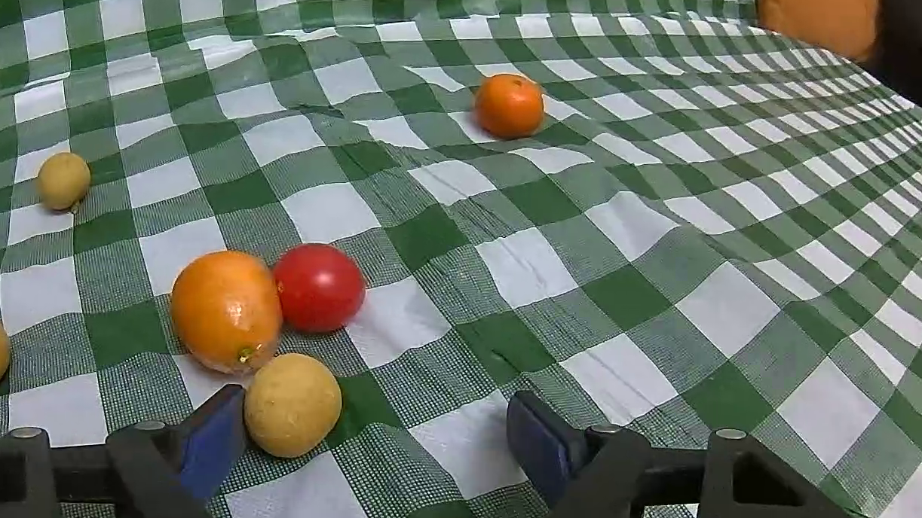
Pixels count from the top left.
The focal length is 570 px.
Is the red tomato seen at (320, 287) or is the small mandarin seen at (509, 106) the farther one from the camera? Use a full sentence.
Comparing the red tomato seen at (320, 287) with the small mandarin seen at (509, 106), the object at greater depth is the small mandarin.

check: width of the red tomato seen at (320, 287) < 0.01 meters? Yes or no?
no

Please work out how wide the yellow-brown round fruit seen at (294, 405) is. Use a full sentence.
The real-world width of the yellow-brown round fruit seen at (294, 405) is close to 2.5 centimeters.

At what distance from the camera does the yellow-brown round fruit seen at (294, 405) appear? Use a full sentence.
In this image, the depth of the yellow-brown round fruit seen at (294, 405) is roughly 13.7 centimeters.

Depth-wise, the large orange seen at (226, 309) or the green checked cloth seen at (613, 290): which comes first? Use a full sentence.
Out of the large orange seen at (226, 309) and the green checked cloth seen at (613, 290), closest to the camera is the large orange.

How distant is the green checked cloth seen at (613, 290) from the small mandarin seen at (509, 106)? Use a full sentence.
Going straight from the small mandarin seen at (509, 106) to the green checked cloth seen at (613, 290) covers 12.8 centimeters.

